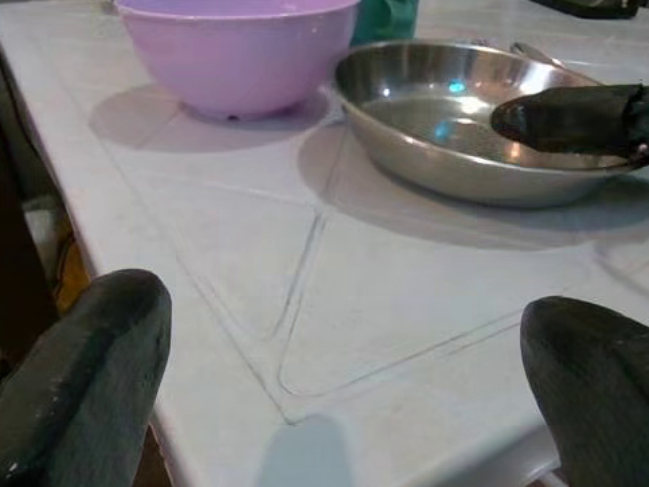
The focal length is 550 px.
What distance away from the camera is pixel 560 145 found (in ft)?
0.939

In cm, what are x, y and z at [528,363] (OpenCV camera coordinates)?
(3.8, 2.2, 10.0)

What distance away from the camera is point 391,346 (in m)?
0.185

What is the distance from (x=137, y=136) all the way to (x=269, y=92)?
84mm

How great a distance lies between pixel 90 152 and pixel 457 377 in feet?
0.775

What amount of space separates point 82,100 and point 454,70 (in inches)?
9.84

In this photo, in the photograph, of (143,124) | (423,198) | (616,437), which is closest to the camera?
(616,437)

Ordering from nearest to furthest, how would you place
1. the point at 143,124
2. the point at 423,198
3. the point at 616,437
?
the point at 616,437
the point at 423,198
the point at 143,124

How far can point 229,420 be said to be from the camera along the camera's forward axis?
155 mm

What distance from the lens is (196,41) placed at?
28.7 centimetres

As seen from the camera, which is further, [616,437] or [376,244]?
[376,244]

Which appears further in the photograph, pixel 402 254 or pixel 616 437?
pixel 402 254

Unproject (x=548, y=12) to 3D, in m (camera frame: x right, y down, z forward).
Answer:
(0.287, -0.295, 0.718)

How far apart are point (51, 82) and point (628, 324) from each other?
0.428m

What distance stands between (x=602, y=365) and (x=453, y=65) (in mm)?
309

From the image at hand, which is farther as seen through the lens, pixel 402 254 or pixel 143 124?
pixel 143 124

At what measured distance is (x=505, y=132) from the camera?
30.6 centimetres

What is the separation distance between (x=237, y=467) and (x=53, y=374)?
0.091 metres

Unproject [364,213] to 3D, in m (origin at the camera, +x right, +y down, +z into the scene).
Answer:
(0.019, -0.014, 0.260)

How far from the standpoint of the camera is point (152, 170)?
0.952 ft

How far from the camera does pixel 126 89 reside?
39.4 cm

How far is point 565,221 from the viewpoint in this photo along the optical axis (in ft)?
0.849

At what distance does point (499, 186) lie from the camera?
0.815ft
